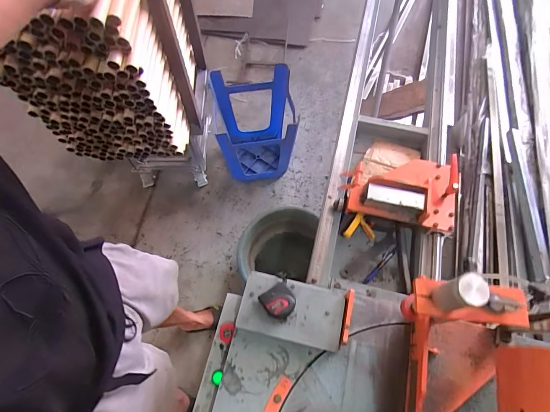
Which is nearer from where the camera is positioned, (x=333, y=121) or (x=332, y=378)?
(x=332, y=378)

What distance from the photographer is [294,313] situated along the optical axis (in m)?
0.651

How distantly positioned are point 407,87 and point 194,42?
45.36 inches

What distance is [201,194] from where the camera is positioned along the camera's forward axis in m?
1.573

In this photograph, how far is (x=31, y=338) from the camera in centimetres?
28.8

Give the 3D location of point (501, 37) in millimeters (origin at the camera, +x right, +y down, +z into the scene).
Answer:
(1259, -937, 1840)

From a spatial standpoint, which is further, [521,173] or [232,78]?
[232,78]

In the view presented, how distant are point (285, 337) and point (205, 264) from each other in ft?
2.815

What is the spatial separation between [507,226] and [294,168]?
0.955 m

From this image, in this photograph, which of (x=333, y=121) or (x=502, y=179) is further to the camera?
(x=333, y=121)

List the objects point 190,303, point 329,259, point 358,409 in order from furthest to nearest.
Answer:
point 190,303
point 329,259
point 358,409

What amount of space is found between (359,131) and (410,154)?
0.528 feet

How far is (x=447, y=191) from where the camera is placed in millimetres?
764

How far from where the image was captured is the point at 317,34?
202.1 cm

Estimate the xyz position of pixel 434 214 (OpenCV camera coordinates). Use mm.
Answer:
(375, 20, 779)

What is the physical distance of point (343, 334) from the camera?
619 millimetres

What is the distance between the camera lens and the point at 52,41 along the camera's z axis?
2.231 feet

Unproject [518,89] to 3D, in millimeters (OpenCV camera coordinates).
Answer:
(1234, -590, 1676)

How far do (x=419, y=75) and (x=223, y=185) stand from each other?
123.7 centimetres

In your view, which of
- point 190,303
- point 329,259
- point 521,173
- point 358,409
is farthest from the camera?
point 521,173

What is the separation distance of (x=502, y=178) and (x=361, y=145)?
928 millimetres

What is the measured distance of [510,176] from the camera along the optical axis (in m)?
1.493

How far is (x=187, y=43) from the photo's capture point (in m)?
1.237
